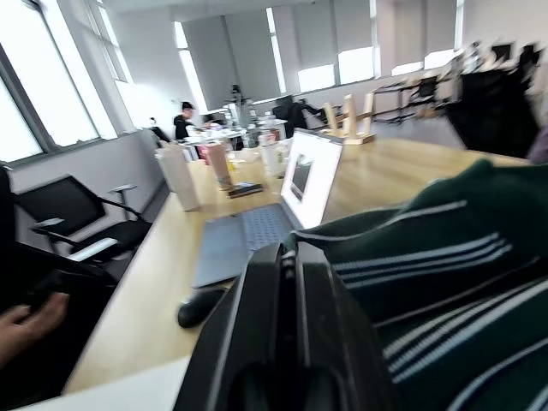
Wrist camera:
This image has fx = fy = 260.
farthest of the spot at x=502, y=242 and the open laptop at x=304, y=175	the open laptop at x=304, y=175
farther one between the spot at x=490, y=326 and the spot at x=329, y=159	the spot at x=329, y=159
real distance the open laptop at x=304, y=175 to the spot at x=256, y=170	21.2 inches
depth at the spot at x=397, y=379	4.2 inches
the spot at x=139, y=276 depth from viewpoint	21.2 inches
distance from camera to the spot at x=434, y=272	5.3 inches
lens-to-spot at x=256, y=170 distance	42.8 inches
